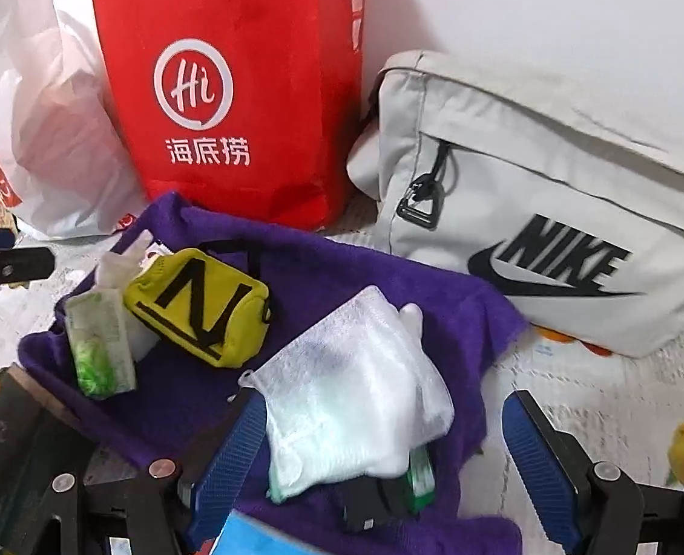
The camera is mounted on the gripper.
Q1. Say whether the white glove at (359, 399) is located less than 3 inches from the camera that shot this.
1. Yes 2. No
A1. 2.

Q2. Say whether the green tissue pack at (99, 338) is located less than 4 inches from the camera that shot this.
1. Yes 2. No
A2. 2.

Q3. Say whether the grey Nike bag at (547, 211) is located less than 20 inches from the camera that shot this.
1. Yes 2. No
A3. 1.

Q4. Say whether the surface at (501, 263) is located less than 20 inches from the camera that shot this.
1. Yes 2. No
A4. 1.

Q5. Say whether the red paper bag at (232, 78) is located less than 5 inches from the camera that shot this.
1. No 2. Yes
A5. 1.

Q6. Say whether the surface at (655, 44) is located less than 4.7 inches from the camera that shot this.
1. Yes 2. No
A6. 2.

